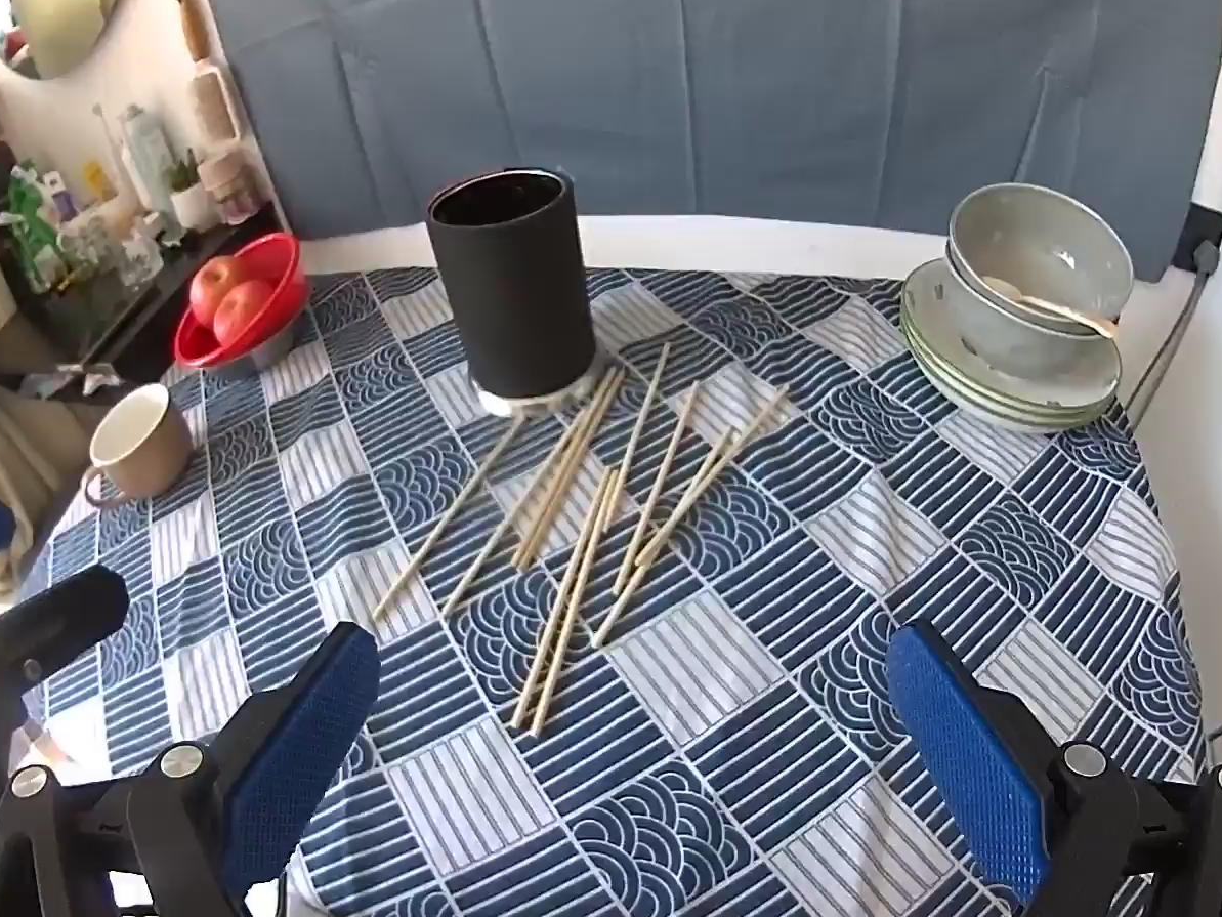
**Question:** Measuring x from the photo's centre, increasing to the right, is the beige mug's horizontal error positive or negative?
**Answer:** negative

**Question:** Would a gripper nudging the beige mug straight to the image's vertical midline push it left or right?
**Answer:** right

